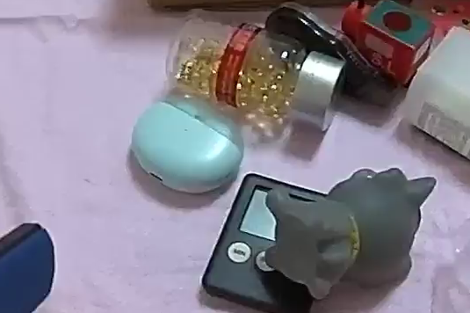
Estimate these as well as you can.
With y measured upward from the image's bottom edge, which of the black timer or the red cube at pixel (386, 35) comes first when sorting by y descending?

the red cube

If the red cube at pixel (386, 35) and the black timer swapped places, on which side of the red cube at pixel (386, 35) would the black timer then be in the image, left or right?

right

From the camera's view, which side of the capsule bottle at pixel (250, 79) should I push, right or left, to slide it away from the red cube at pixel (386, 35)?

right

